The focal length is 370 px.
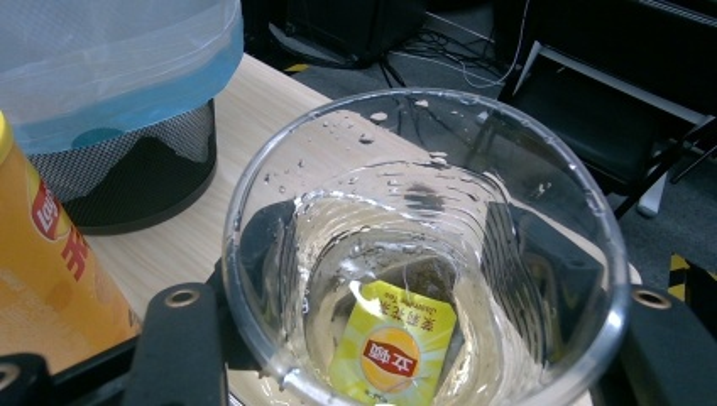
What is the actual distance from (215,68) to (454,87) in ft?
5.792

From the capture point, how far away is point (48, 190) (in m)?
0.160

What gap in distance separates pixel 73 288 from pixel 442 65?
6.698ft

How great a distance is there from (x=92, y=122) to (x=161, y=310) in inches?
8.04

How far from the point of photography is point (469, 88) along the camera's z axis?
1.847 m

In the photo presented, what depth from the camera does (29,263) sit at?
148mm

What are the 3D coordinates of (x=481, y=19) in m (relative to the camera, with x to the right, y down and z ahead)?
(0.700, -1.040, 2.074)

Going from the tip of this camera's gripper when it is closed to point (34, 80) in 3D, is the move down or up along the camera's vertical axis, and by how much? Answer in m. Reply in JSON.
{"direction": "up", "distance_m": 0.070}

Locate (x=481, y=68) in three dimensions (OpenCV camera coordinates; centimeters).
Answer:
(67.5, -73.4, 200.4)

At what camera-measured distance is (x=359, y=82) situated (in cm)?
173.5

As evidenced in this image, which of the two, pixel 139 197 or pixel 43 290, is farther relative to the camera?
pixel 139 197

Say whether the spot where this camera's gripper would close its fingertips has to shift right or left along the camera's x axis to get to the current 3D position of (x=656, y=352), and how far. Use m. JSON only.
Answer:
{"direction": "right", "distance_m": 0.037}

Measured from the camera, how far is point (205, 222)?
36.4cm

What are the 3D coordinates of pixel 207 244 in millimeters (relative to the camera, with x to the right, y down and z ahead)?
(-143, 40, 349)

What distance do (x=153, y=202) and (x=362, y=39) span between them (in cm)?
154.9

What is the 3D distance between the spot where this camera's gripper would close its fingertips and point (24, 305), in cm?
16.2

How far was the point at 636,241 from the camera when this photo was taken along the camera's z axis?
1304mm

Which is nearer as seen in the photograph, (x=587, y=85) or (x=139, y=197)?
(x=139, y=197)

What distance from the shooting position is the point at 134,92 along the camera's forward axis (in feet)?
0.713

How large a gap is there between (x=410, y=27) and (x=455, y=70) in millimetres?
334

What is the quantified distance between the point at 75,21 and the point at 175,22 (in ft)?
0.154

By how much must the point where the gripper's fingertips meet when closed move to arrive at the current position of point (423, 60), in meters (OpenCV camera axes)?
(0.345, -0.773, 1.859)

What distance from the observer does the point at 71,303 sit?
0.178 m

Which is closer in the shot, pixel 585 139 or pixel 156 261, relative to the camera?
pixel 156 261

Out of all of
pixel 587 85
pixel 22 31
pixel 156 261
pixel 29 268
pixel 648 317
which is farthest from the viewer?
pixel 587 85

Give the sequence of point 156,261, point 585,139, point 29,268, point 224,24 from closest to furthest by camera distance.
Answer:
1. point 29,268
2. point 224,24
3. point 156,261
4. point 585,139

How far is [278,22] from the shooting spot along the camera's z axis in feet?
5.580
